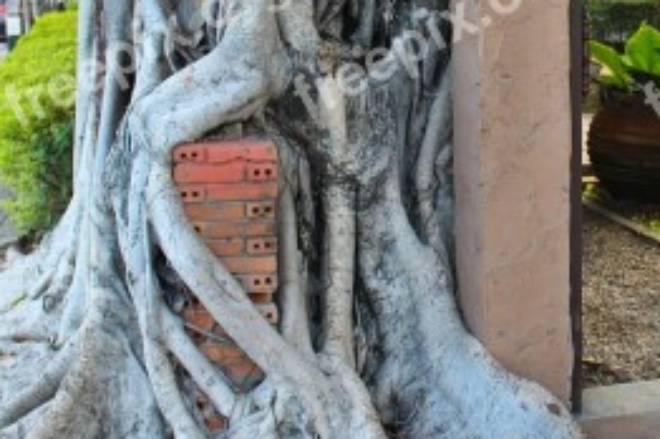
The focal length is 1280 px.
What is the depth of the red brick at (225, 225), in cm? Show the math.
Opposite edges: (191, 224), (276, 218)
Actual span ≈ 27.8 cm
Span in pixels = √((276 - 191)² + (224 - 218)²) = 85 px
Depth = focal length · actual span / span in pixels = 1280 · 27.8 / 85 = 418.6 cm
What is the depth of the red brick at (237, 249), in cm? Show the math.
Opposite edges: (205, 243), (277, 242)
Actual span ≈ 23.6 cm
Span in pixels = √((277 - 205)² + (243 - 242)²) = 72 px
Depth = focal length · actual span / span in pixels = 1280 · 23.6 / 72 = 419.6 cm
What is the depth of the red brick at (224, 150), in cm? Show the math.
Opposite edges: (173, 153), (276, 148)
Actual span ≈ 33.9 cm
Span in pixels = √((276 - 173)² + (153 - 148)²) = 103 px
Depth = focal length · actual span / span in pixels = 1280 · 33.9 / 103 = 421.3 cm
